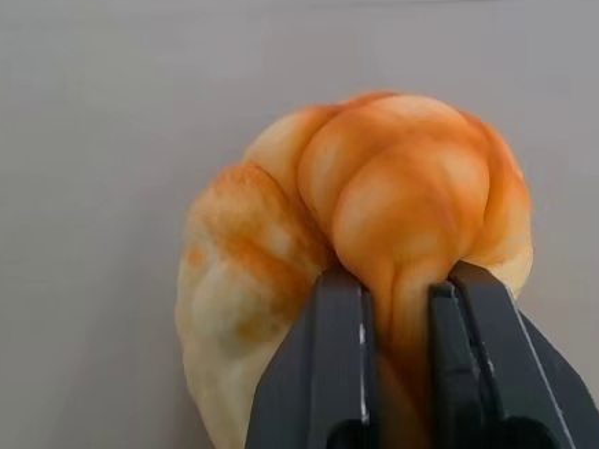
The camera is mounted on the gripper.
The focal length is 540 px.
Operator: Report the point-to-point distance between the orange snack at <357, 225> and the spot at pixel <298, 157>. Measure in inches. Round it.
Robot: 1
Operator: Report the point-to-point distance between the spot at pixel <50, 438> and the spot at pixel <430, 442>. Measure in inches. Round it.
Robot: 3
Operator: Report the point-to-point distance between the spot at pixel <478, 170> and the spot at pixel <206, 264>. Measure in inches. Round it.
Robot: 2
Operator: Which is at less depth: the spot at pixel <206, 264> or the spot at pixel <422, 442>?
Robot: spot at pixel <422, 442>
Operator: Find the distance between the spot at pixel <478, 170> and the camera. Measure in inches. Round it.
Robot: 3
